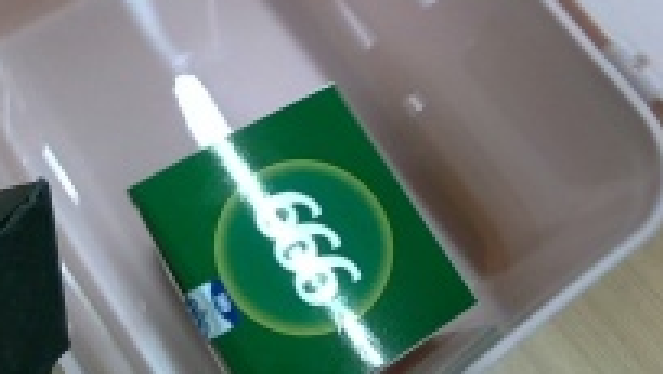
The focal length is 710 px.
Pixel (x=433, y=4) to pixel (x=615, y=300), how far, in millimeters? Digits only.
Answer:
156
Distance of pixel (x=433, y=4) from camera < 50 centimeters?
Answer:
yes
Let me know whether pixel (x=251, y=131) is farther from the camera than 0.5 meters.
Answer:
no
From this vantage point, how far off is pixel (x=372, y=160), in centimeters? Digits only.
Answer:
22.7
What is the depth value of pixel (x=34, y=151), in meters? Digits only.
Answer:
0.291
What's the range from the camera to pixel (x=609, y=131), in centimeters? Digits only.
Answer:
20.3
